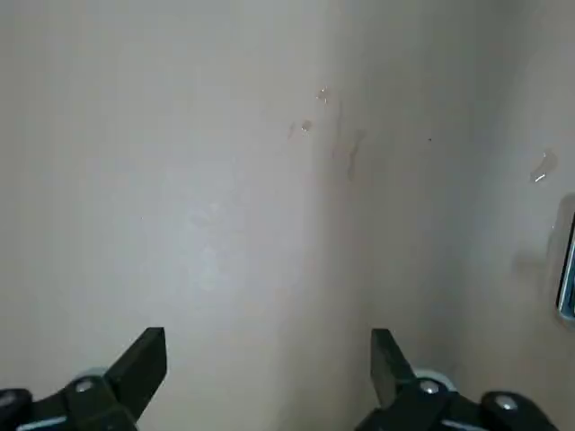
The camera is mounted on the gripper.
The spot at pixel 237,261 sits 0.569 meters from the camera.
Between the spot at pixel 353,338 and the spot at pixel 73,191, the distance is 0.516 meters.
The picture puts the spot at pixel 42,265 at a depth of 0.568 meters.
